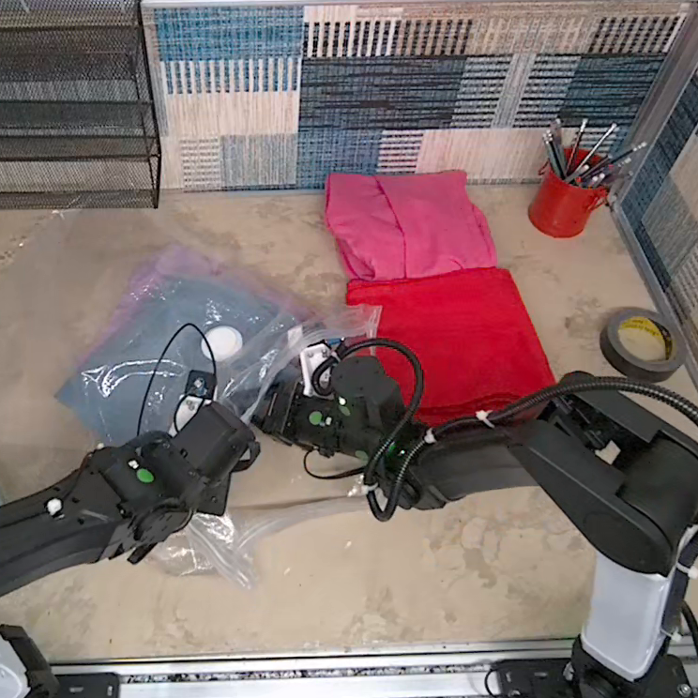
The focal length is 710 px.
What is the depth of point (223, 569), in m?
0.788
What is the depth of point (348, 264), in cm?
110.5
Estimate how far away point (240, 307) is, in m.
0.973
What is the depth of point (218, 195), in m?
1.260
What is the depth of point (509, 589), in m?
0.828
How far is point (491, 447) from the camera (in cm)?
59.6
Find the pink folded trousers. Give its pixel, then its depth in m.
(390, 224), 1.106 m
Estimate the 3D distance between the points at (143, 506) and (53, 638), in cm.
33.7
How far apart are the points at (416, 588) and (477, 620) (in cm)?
7.4
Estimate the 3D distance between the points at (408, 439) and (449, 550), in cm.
21.0
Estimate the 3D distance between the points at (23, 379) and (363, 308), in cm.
47.5
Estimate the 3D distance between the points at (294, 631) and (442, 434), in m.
0.303
